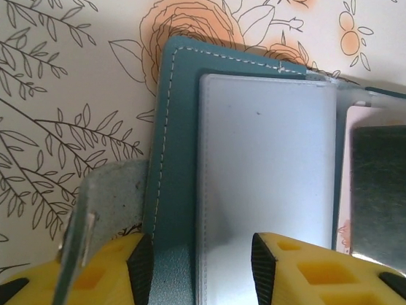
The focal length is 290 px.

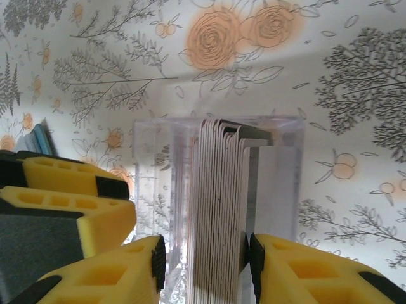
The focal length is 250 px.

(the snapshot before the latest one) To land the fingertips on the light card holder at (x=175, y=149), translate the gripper 9 mm to the left, 29 mm up and 12 mm forward.
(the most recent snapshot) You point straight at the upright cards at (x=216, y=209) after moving 3 mm to the right and 14 mm up.
